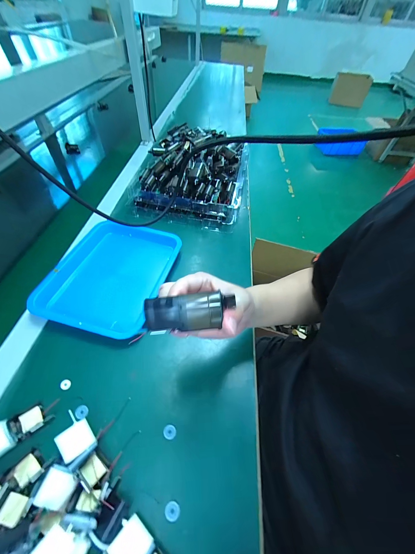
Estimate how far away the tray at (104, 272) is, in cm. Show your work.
Edge pixels: (147, 228), (96, 334)
Real size ≈ 25.4 cm
Apparent size = √((147 - 96)² + (334 - 228)²) = 118 px
Focal length ≈ 230 px
Distance = focal length · real size / apparent size = 230 · 25.4 / 118 = 49.5 cm
